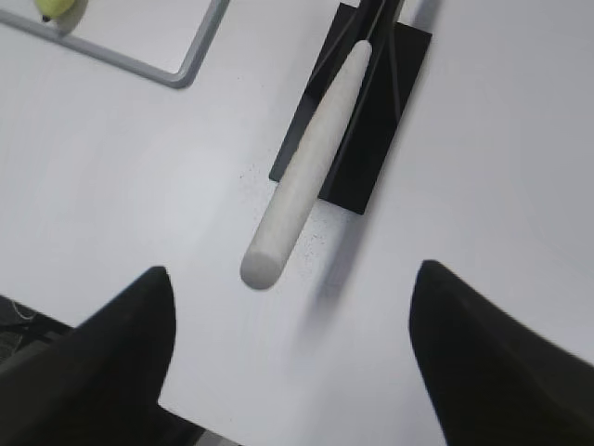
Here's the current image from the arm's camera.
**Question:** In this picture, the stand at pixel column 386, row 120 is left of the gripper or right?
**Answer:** right

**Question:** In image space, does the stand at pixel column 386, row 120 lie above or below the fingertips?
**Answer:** above

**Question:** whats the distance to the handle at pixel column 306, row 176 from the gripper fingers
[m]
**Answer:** 0.091m

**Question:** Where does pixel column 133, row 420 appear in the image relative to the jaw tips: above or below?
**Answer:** below

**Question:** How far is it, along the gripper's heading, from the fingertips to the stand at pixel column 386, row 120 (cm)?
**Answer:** 24.3cm

